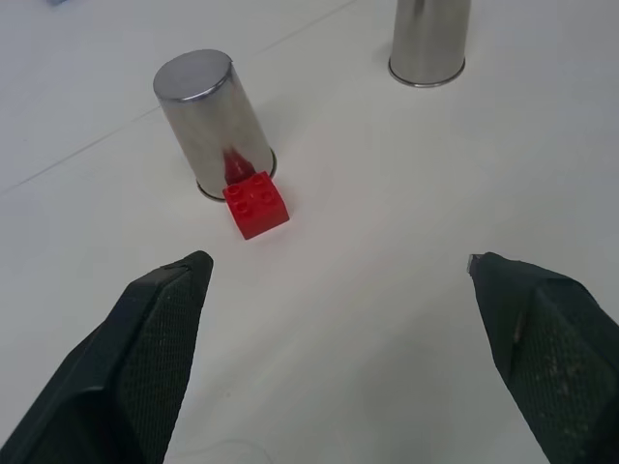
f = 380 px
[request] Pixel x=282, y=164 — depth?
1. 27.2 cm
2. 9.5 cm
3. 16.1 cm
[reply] 1. 27.2 cm
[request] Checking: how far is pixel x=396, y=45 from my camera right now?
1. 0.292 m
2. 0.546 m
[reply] 1. 0.292 m
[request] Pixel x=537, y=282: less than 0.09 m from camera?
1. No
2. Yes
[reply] 2. Yes
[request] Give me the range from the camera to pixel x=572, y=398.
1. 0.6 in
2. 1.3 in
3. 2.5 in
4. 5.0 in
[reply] 3. 2.5 in
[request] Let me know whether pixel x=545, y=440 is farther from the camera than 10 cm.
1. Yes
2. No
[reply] 2. No
